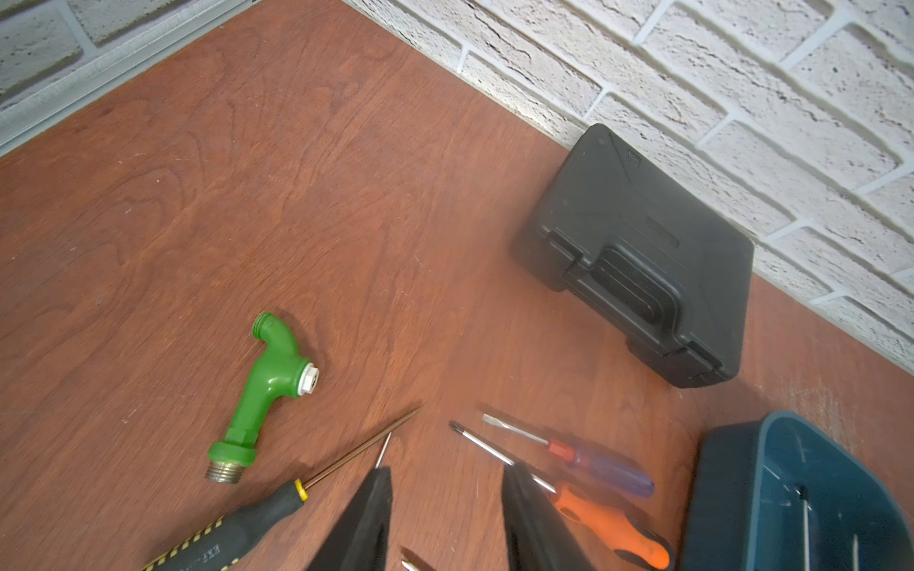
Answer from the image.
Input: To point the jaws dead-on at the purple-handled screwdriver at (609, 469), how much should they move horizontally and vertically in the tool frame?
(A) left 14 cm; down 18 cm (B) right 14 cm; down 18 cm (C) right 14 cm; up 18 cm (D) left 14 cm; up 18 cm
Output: (B)
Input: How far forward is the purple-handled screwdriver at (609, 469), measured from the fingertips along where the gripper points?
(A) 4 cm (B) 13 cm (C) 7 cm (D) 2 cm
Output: (B)
